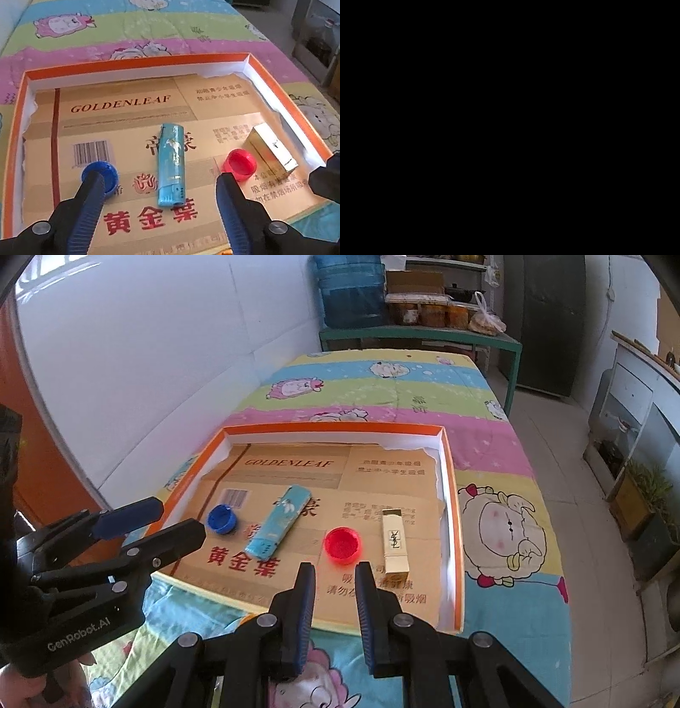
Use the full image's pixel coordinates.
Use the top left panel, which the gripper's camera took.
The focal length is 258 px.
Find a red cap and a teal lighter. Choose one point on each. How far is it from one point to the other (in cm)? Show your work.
Red cap: at (239, 164), depth ≈ 23.7 cm
Teal lighter: at (170, 163), depth ≈ 22.0 cm
Difference in the image plane ≈ 6.8 cm
Depth difference = 23.7 - 22.0 = 1.7 cm
Distance = √(difference in the image plane² + depth difference²) = √(6.8² + 1.7²) = 7.0 cm
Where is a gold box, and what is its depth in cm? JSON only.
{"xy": [272, 148], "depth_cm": 23.8}
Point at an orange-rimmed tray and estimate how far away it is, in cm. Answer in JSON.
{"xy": [134, 62], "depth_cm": 30.7}
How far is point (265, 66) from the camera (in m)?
0.39
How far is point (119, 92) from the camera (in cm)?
30.4
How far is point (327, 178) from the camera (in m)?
0.13
